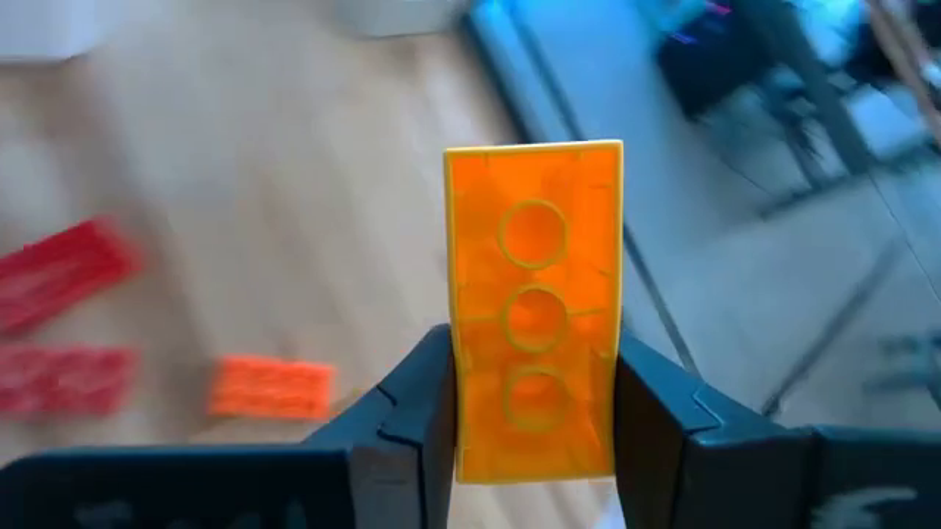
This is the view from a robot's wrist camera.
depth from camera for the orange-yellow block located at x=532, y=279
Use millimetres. approximately 87 millimetres
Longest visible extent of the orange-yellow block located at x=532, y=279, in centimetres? approximately 6.3 centimetres
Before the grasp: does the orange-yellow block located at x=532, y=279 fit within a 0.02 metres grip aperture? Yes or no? no
